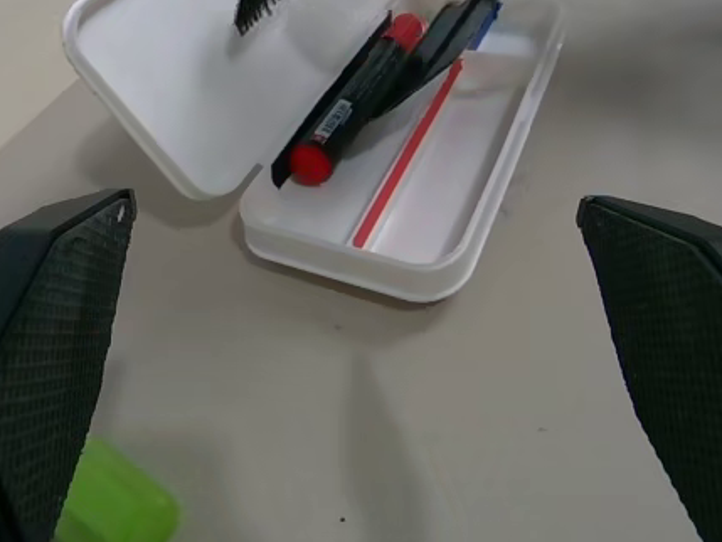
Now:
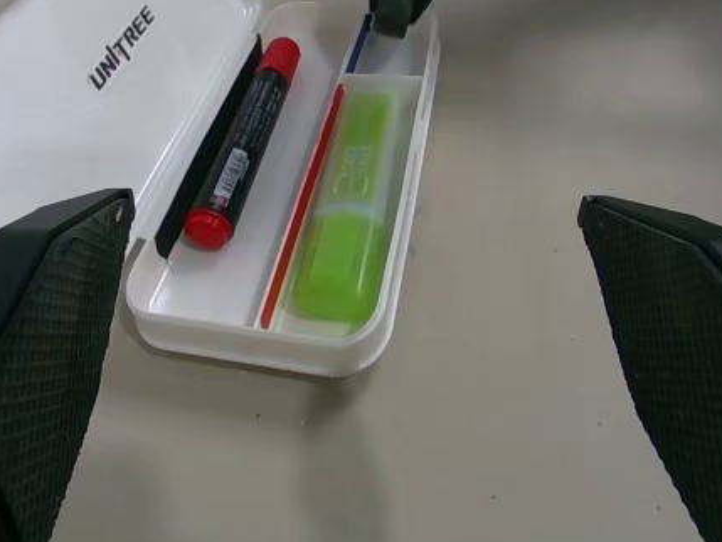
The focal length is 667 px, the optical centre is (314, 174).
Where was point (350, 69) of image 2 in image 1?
[473, 48]
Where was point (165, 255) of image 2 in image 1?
[279, 179]
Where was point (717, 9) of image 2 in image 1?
out of view
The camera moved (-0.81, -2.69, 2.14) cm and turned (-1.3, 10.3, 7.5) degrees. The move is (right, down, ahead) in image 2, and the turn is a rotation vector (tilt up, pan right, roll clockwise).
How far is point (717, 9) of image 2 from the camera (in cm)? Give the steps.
Same point in image 1: out of view, so can't triangulate
Estimated depth ≈ 32.2 cm
